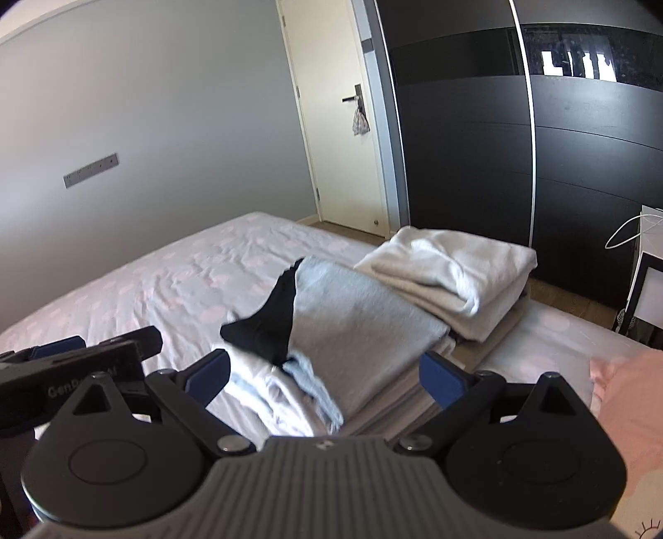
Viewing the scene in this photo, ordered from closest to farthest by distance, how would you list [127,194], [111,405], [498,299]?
[111,405] < [498,299] < [127,194]

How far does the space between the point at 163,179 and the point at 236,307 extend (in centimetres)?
169.7

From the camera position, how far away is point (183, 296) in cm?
86.3

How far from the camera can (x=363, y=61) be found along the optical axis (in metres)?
1.61

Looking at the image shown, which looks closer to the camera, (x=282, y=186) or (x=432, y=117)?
(x=432, y=117)

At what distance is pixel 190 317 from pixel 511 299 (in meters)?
0.73

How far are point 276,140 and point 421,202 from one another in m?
1.29

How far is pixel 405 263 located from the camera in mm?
512

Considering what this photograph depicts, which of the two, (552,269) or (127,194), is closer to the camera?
(552,269)

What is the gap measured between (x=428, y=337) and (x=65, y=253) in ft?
7.73

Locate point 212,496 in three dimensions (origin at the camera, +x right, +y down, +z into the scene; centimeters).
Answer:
(-2.0, 3.8, 4.2)

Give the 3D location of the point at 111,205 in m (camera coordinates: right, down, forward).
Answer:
(-1.513, -0.513, 1.756)

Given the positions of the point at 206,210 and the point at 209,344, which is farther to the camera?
the point at 206,210

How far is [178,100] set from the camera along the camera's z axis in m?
1.80

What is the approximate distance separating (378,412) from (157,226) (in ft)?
7.16

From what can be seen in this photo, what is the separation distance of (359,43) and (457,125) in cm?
83.6

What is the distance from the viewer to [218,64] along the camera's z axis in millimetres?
1858

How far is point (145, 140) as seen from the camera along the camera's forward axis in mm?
1766

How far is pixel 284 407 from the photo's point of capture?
0.32 m

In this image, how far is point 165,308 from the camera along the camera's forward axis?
0.81 meters

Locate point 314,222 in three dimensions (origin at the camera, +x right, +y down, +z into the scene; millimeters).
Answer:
(-109, -502, 2774)

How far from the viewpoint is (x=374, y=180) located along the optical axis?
2.07 metres

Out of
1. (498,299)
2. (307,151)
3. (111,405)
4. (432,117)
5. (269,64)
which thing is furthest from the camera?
(307,151)
